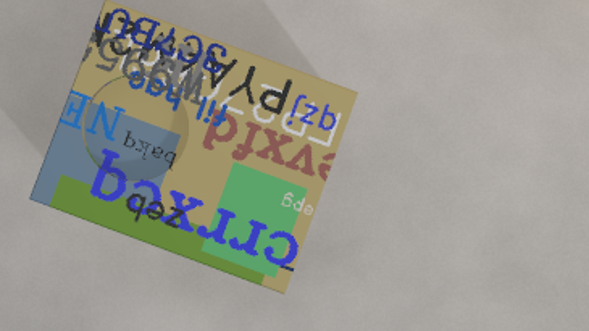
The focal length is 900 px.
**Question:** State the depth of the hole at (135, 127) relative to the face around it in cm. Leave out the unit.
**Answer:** 0.3

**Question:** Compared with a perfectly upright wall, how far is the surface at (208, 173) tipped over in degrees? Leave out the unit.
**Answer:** 90

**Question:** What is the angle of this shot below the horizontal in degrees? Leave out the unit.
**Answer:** 86

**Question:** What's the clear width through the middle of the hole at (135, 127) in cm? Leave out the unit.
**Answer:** 3.1

